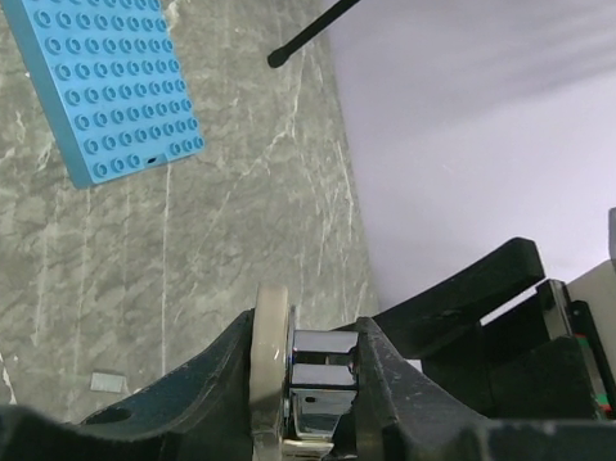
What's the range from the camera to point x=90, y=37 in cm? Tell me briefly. Close to 35.6 cm.
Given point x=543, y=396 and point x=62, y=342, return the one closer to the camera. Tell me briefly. Closer: point x=543, y=396
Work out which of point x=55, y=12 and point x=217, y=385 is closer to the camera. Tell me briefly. Point x=217, y=385.
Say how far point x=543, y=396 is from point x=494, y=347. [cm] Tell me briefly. Close to 4.0 cm.
